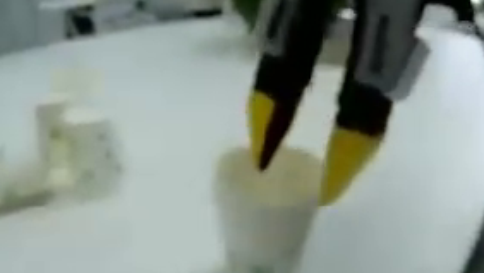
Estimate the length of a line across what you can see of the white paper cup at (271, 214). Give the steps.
Actual size ~ 5.6 cm
Opposite edges: (218, 208), (312, 219)
Size in the image = sqrt((312 - 218)**2 + (219 - 208)**2) = 95 px
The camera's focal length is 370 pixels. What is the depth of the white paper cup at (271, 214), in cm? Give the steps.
Depth = focal length * actual size / size in the image = 370 * 5.6 / 95 = 21.8 cm
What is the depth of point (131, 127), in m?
0.50
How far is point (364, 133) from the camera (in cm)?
16.7
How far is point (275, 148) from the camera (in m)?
0.21
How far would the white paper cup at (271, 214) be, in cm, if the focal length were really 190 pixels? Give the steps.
Depth = focal length * actual size / size in the image = 190 * 5.6 / 95 = 11.2 cm
